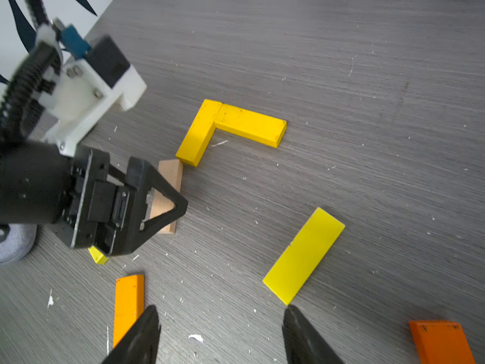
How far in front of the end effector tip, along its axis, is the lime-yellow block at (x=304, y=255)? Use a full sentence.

Projected onto the approach axis, the distance from the fingertips to the lime-yellow block at (x=304, y=255) comes to 9.4 cm.

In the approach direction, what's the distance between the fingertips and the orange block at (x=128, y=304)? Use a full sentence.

The orange block at (x=128, y=304) lies ahead of the gripper tips, along the gripper axis, by 9.5 cm.

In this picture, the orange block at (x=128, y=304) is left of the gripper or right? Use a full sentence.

From the hand's current position, the orange block at (x=128, y=304) is to the left.

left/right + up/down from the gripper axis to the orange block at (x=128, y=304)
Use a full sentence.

The gripper should go 10.8 cm to the left and 11.9 cm down.

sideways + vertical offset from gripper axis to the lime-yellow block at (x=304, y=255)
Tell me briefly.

Shift 7.3 cm to the right and 5.2 cm down.

